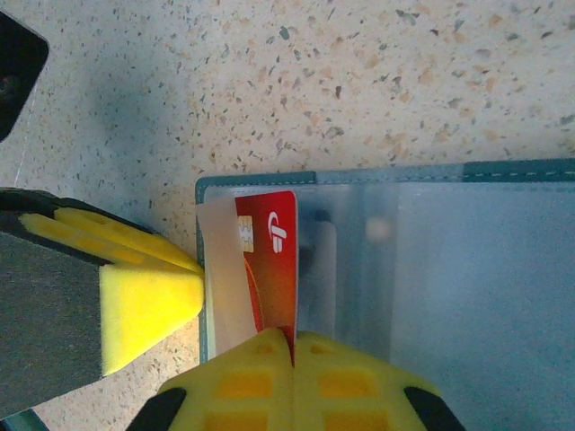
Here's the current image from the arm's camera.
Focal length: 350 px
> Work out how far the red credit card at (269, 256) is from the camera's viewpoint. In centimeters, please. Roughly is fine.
10
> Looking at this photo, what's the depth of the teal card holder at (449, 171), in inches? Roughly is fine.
3
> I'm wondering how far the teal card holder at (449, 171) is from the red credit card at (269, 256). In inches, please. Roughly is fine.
2
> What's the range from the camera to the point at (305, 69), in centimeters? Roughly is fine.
11
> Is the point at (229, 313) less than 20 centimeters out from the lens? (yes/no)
Yes
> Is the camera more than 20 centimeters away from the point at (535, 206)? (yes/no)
No
